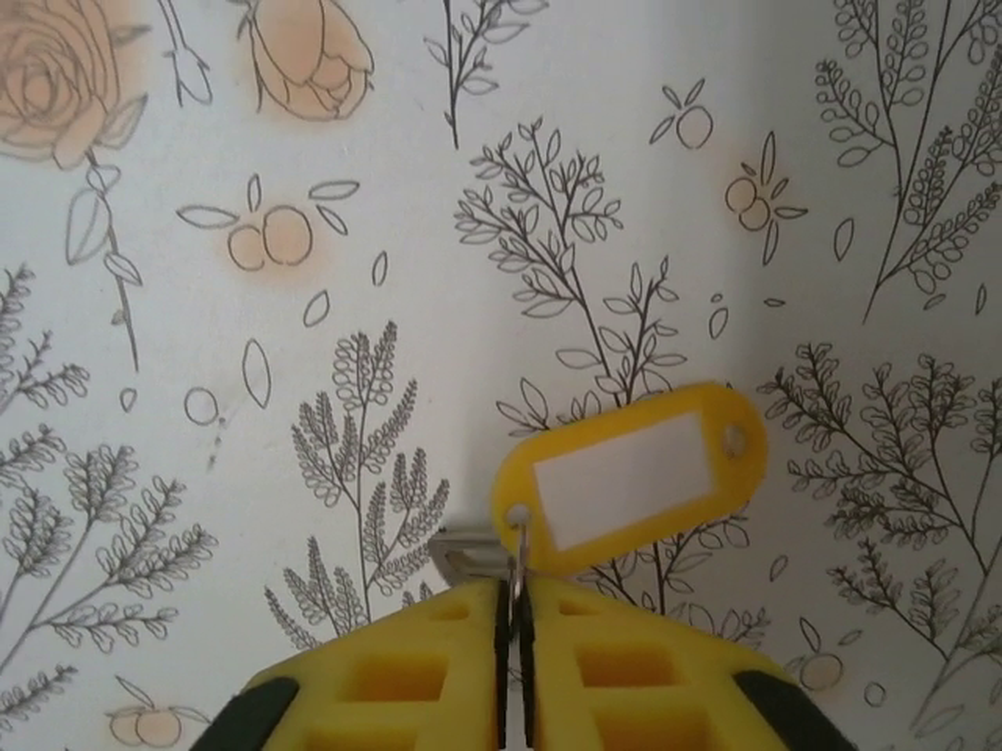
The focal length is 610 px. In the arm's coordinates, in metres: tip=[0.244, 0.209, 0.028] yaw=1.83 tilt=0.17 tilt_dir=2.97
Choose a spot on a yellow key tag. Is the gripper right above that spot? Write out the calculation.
Yellow key tag: pixel (617, 481)
Where the gripper would land: (507, 560)
Offset right in the picture ≈ 0.018 m
Offset up in the picture ≈ 0.015 m
Picture right, in the arm's axes = (cos(yaw), sin(yaw)) = (cos(1.83), sin(1.83)) = (-0.256, 0.967)
Picture up, in the arm's axes = (-sin(yaw), cos(yaw)) = (-0.967, -0.256)
Move = offset right × picture right + offset up × picture up = 0.018 × (-0.256, 0.967) + 0.015 × (-0.967, -0.256) = (-0.019, 0.014) m
Goal = tip + move = (0.244, 0.209) + (-0.019, 0.014) = (0.225, 0.223) m
Distance to move = √((-0.019)² + 0.014²) = 0.024 m
Lined up (within 0.02 m)? 0.024 ≥ 0.02, so no
